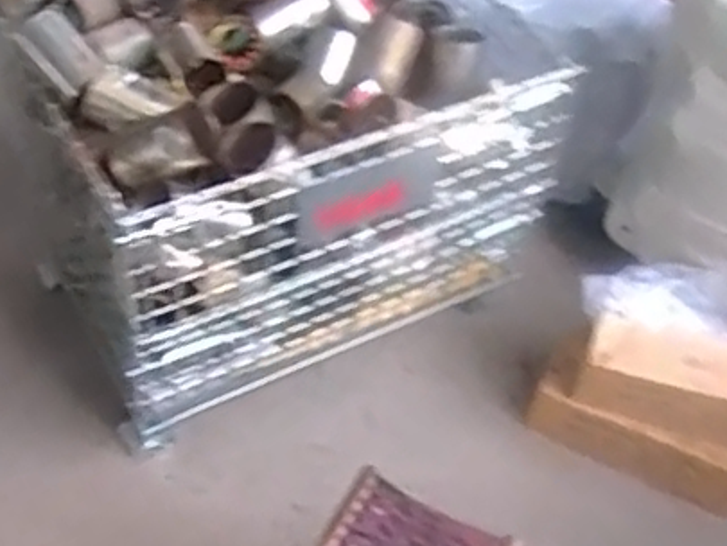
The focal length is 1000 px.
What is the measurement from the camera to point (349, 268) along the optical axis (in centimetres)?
165.5

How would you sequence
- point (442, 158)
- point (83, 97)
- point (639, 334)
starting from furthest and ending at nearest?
point (639, 334)
point (442, 158)
point (83, 97)

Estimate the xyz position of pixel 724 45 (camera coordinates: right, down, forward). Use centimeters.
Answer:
(59.4, -37.6, 169.9)

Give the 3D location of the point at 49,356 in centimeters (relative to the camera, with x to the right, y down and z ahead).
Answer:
(-60.3, 16.0, 188.9)

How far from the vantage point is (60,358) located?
1.880m

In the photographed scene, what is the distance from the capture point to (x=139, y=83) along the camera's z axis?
148.5cm

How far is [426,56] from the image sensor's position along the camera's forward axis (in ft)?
5.829

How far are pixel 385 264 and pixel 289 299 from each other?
184 millimetres

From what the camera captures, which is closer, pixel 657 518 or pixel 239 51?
pixel 239 51

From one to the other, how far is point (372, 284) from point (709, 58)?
0.677m

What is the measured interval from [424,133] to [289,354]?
48.4 cm

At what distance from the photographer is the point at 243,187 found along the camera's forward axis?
1396mm

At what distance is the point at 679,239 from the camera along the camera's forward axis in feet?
6.377

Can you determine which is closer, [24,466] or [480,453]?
[24,466]

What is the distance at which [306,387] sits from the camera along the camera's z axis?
181.5 centimetres

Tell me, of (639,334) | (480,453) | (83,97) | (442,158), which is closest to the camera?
(83,97)

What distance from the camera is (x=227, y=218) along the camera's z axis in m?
1.414

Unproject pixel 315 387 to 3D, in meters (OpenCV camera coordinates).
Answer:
(-0.090, 0.206, 1.822)

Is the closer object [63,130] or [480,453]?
[63,130]

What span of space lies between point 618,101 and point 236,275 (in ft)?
3.304

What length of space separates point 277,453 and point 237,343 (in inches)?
9.56

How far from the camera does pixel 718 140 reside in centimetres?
176.9

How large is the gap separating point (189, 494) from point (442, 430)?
49.3cm
